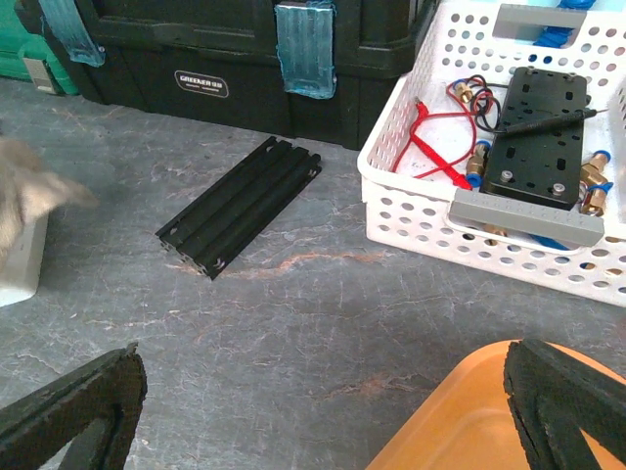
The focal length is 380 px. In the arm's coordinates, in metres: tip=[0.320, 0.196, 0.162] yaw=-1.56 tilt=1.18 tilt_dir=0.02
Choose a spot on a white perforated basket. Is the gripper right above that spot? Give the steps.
White perforated basket: at (407, 208)
Going straight down, the gripper lands at: (326, 469)
Offset right in the image ≈ 0.059 m
Offset up in the image ≈ 0.143 m
Image right, in the arm's axes = (cos(yaw), sin(yaw)) = (cos(-1.56), sin(-1.56)) = (0.011, -1.000)
Image up, in the arm's axes = (-sin(yaw), cos(yaw)) = (1.000, 0.011)
Move = offset right × image right + offset up × image up = 0.059 × (0.011, -1.000) + 0.143 × (1.000, 0.011) = (0.144, -0.057) m
Target = tip + move = (0.320, 0.196) + (0.144, -0.057) = (0.464, 0.139) m
Distance to move = √(0.144² + (-0.057)²) = 0.155 m
Lined up (within 0.02 m)? 0.155 ≥ 0.02, so no
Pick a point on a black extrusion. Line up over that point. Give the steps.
Black extrusion: at (211, 230)
Going straight down, the gripper lands at: (326, 469)
Offset right in the image ≈ -0.087 m
Offset up in the image ≈ 0.158 m
Image right, in the arm's axes = (cos(yaw), sin(yaw)) = (cos(-1.56), sin(-1.56)) = (0.011, -1.000)
Image up, in the arm's axes = (-sin(yaw), cos(yaw)) = (1.000, 0.011)
Move = offset right × image right + offset up × image up = -0.087 × (0.011, -1.000) + 0.158 × (1.000, 0.011) = (0.157, 0.089) m
Target = tip + move = (0.320, 0.196) + (0.157, 0.089) = (0.477, 0.285) m
Distance to move = √(0.157² + 0.089²) = 0.180 m
Already lined up (within 0.02 m)? 0.180 ≥ 0.02, so no
